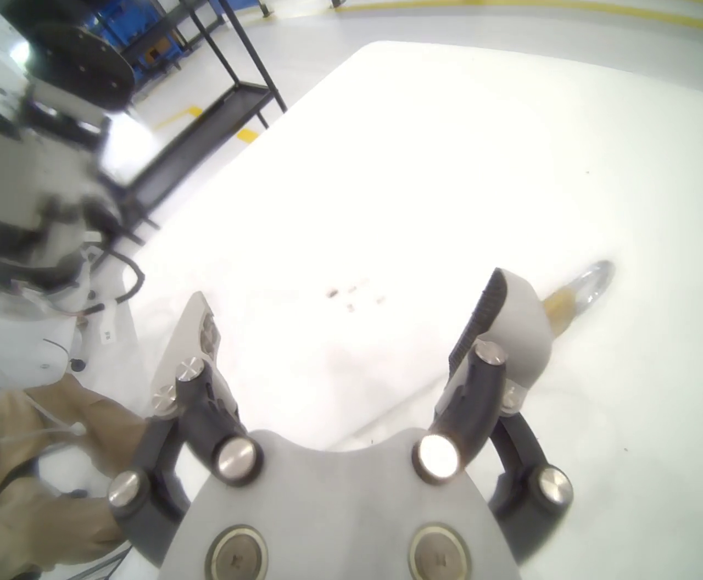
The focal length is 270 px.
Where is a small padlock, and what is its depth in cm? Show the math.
Location: (577, 297)
Endpoints: (568, 283), (590, 306)
Size in pixels = sqrt((590 - 568)**2 + (306 - 283)**2) = 32 px
Physical size ~ 2.0 cm
Depth = focal length * physical size / size in pixels = 270 * 2.0 / 32 = 16.9 cm
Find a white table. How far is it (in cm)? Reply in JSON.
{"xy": [418, 163], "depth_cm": 28.5}
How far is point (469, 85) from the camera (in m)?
0.315
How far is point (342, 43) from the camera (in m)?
1.948
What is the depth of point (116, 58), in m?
0.145
